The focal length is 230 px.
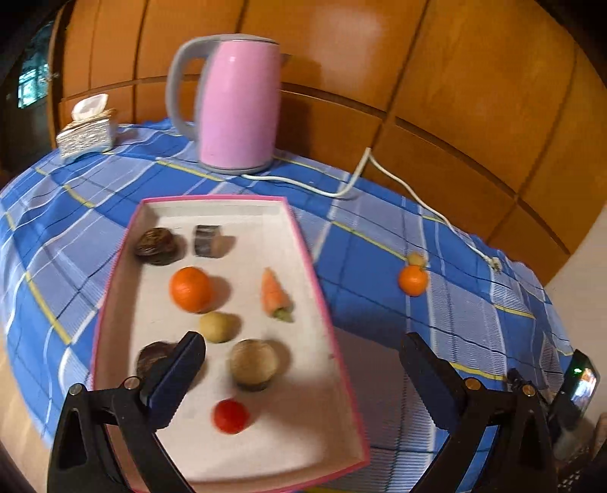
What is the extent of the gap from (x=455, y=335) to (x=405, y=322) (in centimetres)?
8.7

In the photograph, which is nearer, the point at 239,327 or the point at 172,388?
the point at 172,388

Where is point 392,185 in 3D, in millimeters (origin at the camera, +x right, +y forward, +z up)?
(206, 481, 177)

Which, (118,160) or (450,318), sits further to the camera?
(118,160)

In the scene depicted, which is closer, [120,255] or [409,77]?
[120,255]

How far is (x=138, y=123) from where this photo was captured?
53.4 centimetres

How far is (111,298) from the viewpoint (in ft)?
0.497

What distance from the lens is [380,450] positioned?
0.140 meters

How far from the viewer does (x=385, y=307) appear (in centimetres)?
25.6

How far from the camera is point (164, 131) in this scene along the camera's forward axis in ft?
1.546

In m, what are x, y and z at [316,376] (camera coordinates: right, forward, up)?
(0.012, 0.177, -0.093)

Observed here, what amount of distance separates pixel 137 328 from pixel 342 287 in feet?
0.704

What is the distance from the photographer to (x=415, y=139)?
404 mm

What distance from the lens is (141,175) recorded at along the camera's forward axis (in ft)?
1.057

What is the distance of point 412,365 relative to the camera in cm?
9.0

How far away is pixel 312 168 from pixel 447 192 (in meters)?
0.319

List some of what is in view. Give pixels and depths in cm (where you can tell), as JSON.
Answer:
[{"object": "red fruit", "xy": [231, 415], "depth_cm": 12.3}, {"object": "yellowish fruit", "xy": [217, 326], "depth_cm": 16.7}, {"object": "phone", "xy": [581, 387]}, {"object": "small tan fruit", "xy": [415, 260]}, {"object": "pink-rimmed white tray", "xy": [211, 206], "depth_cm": 27.0}, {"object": "tissue box", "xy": [88, 132]}]

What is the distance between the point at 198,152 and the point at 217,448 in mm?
414
